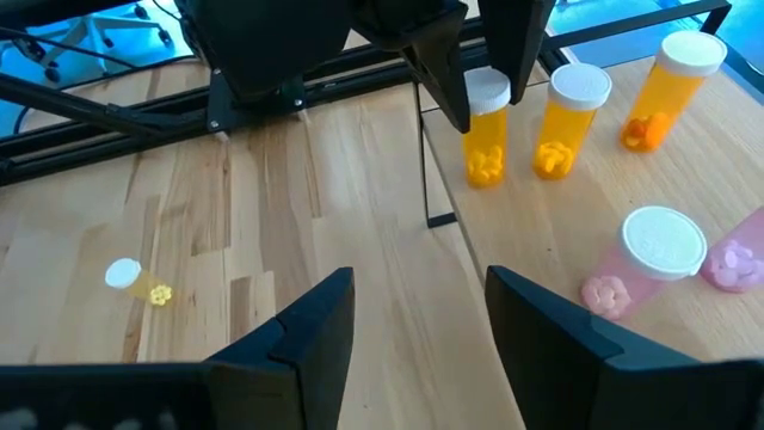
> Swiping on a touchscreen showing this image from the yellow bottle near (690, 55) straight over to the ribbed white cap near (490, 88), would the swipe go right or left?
Left.
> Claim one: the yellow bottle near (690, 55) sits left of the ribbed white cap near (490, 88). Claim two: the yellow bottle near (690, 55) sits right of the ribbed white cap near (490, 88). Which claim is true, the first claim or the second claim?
The second claim.
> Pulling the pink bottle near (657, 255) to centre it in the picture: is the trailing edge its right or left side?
Right.
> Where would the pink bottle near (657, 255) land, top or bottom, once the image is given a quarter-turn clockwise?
Bottom.
